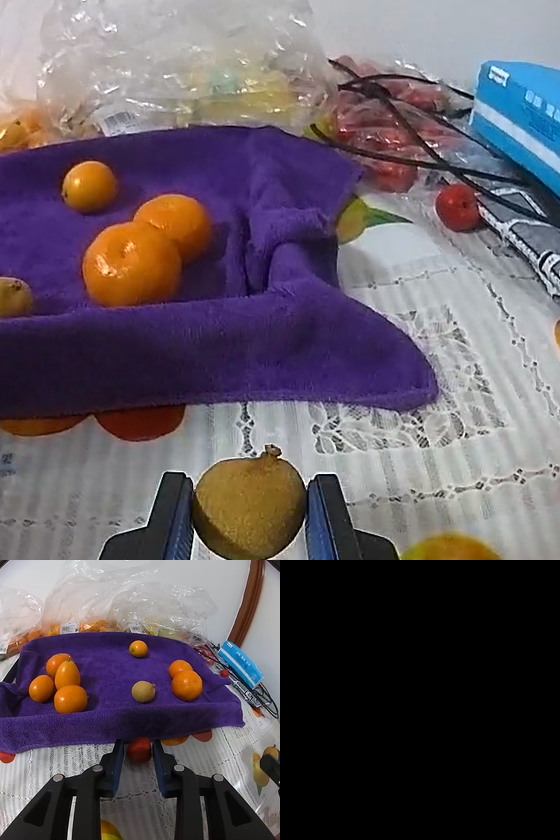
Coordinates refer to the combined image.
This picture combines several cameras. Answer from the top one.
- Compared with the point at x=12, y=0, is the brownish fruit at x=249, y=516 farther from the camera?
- No
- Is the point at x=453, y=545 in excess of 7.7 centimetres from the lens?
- Yes
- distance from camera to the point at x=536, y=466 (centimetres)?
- 17.3 centimetres
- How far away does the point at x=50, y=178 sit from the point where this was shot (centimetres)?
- 35.3 centimetres
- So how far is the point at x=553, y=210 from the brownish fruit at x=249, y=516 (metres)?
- 0.275 metres
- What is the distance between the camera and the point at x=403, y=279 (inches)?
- 10.5 inches
